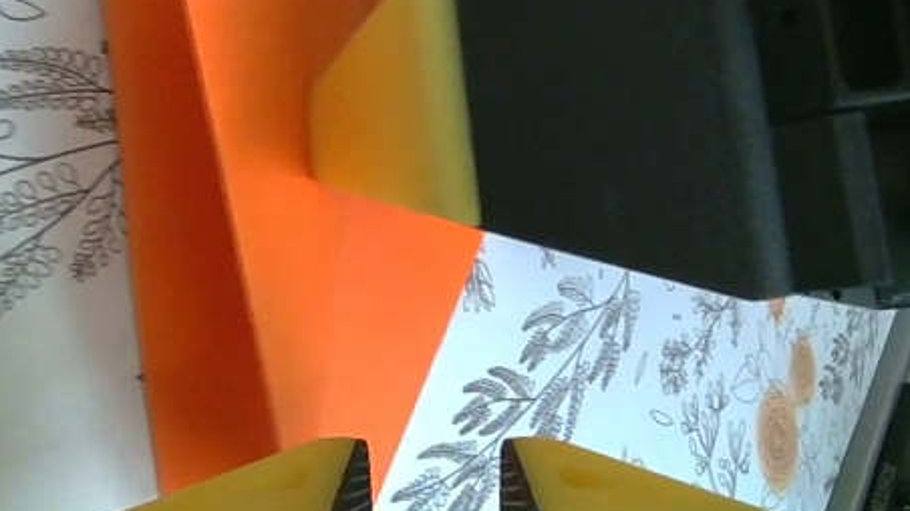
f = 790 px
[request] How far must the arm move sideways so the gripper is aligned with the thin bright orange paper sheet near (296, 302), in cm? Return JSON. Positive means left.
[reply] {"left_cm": 2.2}
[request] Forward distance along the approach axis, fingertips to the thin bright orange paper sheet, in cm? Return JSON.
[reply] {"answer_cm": 3.8}
